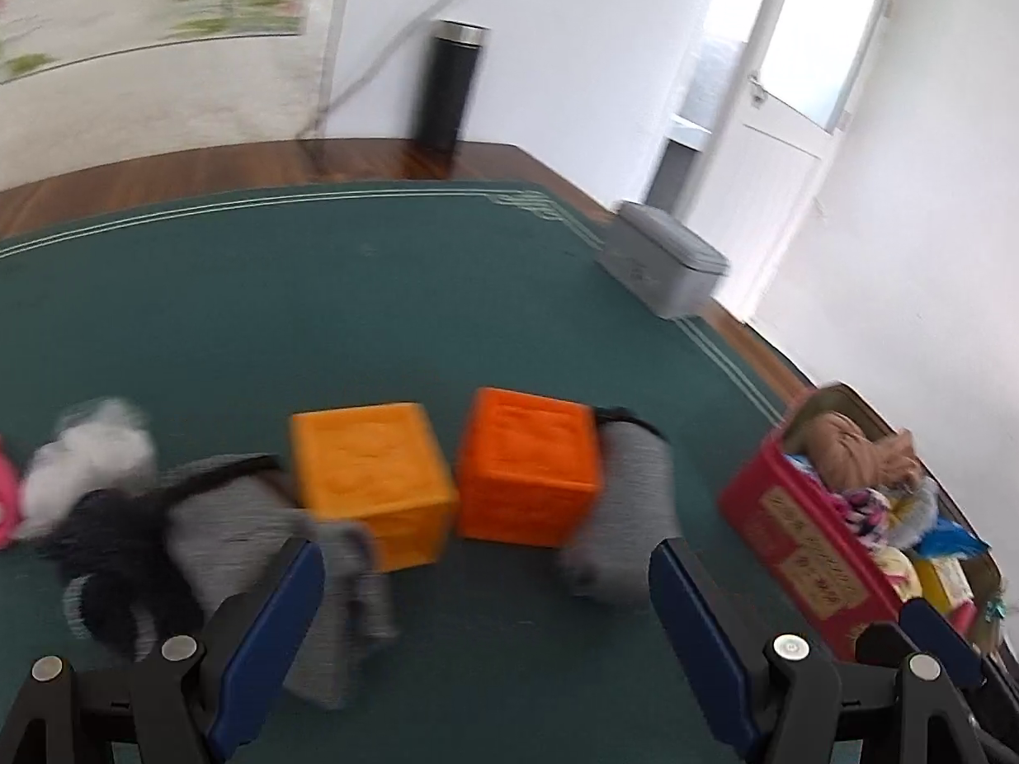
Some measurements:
(1) Ignore everything else; how wide is the yellow-orange cube at (370, 478)?
Solution: 0.06 metres
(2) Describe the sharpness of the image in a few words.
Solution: Blurry, as if from motion
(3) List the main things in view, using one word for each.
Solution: Cubes, fabric, box, bin, door, cylinder, gripper
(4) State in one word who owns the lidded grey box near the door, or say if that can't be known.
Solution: Unknown
